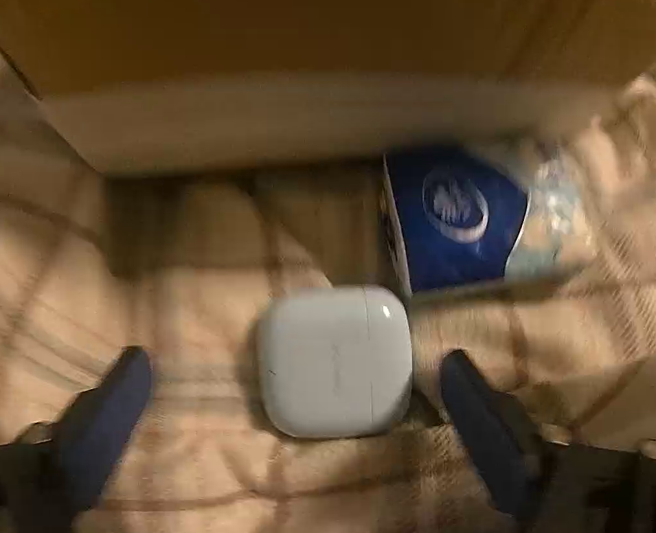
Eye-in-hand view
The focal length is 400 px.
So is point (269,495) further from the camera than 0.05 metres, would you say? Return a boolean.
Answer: True
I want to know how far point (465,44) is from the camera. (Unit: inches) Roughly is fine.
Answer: 3 inches
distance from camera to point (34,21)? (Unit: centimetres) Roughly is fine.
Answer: 6 centimetres
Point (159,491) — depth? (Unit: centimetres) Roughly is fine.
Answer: 10 centimetres
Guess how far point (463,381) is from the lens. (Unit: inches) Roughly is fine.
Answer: 4 inches
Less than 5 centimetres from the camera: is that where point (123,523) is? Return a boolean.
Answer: False
